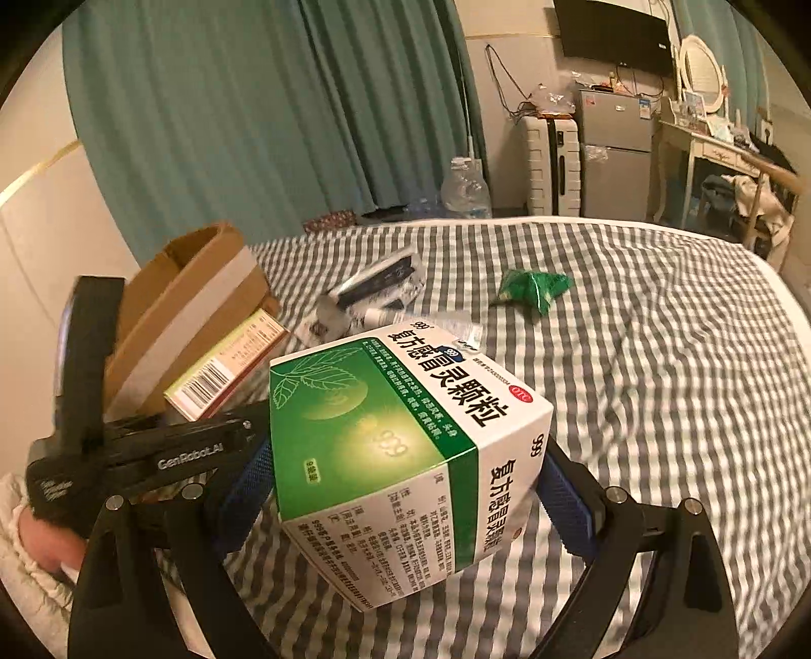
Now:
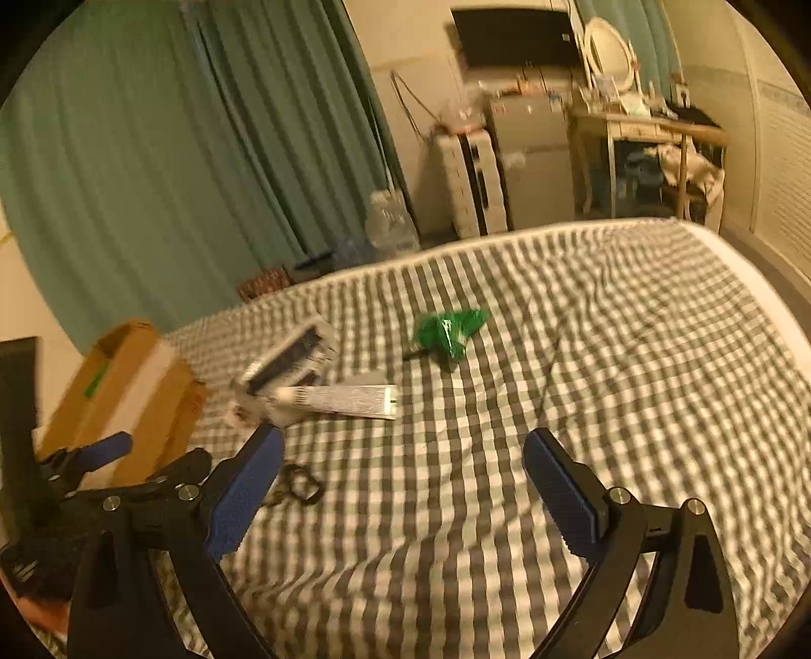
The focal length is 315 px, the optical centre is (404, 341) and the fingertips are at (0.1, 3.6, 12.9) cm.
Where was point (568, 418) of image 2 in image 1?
[630, 387]
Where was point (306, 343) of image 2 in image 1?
[400, 271]
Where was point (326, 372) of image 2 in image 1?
[412, 304]
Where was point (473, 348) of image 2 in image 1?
[555, 309]
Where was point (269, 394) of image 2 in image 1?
[353, 313]
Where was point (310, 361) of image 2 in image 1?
[399, 290]
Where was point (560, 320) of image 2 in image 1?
[634, 303]
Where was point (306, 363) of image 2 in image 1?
[395, 291]
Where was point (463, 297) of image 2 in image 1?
[550, 263]
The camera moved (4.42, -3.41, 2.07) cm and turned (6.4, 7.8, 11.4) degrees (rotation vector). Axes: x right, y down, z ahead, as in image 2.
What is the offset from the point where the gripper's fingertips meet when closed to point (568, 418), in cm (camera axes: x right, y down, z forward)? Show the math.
Match in image 1: (630, 387)
Lens distortion: too large to triangulate
Depth ≈ 23.7 cm
Right of the camera ≈ 14.0 cm
Down from the camera ≈ 6.6 cm
Offset = (right, down, depth) - fingertips = (14.0, 6.6, 23.7) - (0.1, 3.6, 12.9) = (13.9, 3.0, 10.8) cm
Between the fingers? no
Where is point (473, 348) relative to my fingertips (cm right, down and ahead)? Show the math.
Match in image 1: (555, 309)
Lens distortion: too large to triangulate
Depth ≈ 32.3 cm
Right of the camera = (x - centre x) × depth / focal length = (473 - 404) × 32.3 / 315 = 7.1 cm
Down from the camera = (y - centre y) × depth / focal length = (348 - 341) × 32.3 / 315 = 0.7 cm
Offset = (right, down, depth) - fingertips = (7.1, 0.7, 32.3) - (0.1, 3.6, 12.9) = (7.0, -2.9, 19.4) cm
Between the fingers? no
